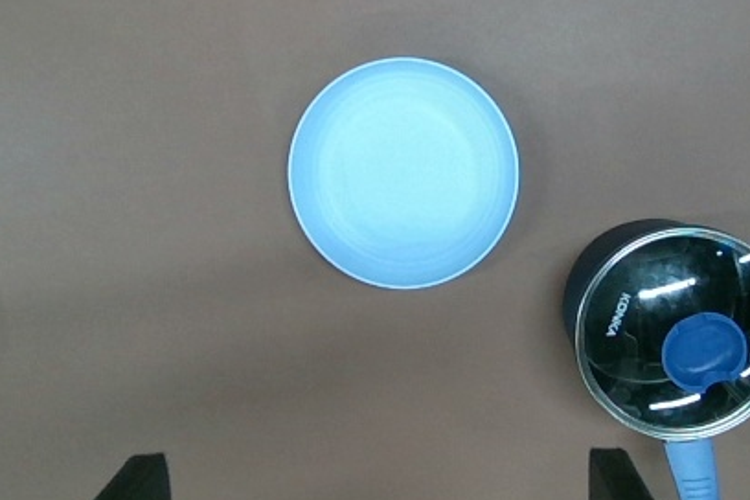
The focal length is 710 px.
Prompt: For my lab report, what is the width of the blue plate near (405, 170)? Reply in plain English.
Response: The real width of the blue plate near (405, 170) is roughly 198 millimeters.

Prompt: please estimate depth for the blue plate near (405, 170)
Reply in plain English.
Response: In this image, the depth of the blue plate near (405, 170) is roughly 635 millimeters.

